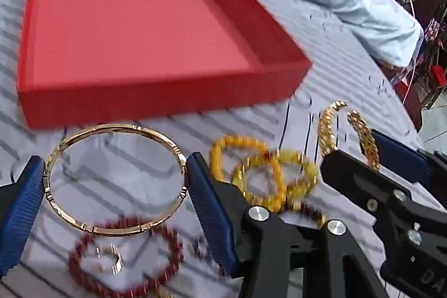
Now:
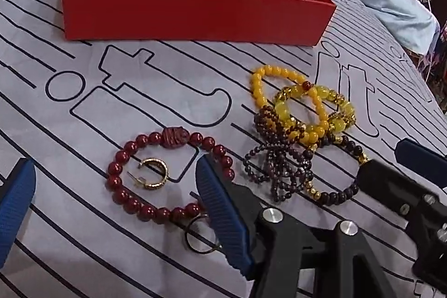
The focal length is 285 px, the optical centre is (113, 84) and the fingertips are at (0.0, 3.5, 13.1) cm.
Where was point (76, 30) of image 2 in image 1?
[35, 121]
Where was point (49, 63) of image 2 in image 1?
[12, 147]
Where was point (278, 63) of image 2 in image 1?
[242, 130]
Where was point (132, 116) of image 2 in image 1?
[91, 203]
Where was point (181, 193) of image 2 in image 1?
[135, 274]
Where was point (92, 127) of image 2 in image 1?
[54, 216]
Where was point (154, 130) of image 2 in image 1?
[111, 217]
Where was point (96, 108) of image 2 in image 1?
[57, 197]
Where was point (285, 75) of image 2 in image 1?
[247, 144]
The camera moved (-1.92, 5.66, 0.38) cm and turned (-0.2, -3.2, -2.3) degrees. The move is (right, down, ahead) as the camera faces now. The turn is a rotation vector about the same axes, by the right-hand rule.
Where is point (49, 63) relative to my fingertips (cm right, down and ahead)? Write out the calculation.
Match in image 1: (12, 147)
Lens distortion: small
Without the rotation = (12, 147) rotated by (0.2, 3.2, 2.3) degrees = (27, 141)
Disparity in y = 141 - 63 = 78 px
Pixels from centre = 141 - 84 = 57 px
Depth = (focal length × move down - pixels from centre × move ahead) / disparity = (285 × 5.66 - 57 × 0.38) / 78 = (1613.1 - 21.66) / 78 = 1591.44 / 78 = 20.4 cm
Right of the camera = (x - centre x) × depth / focal length = (49 - 113) × 20.4 / 285 = -4.6 cm
Down from the camera = (y - centre y) × depth / focal length = (63 - 84) × 20.4 / 285 = -1.5 cm
From the fingertips = (right, down, depth) - fingertips = (-4.6, -1.5, 20.4) - (0.0, 3.5, 13.1) = (-4.6, -5.0, 7.3) cm
Would the fingertips close on that exact spot? no
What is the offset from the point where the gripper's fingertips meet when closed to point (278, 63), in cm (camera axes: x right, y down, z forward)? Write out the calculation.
Match in image 1: (242, 130)
Lens distortion: too large to triangulate
Estimated depth ≈ 20.9 cm
Right of the camera ≈ 13.8 cm
Down from the camera ≈ -1.8 cm
From the fingertips = (right, down, depth) - fingertips = (13.8, -1.8, 20.9) - (0.0, 3.5, 13.1) = (13.8, -5.3, 7.8) cm
Would the fingertips close on that exact spot? no
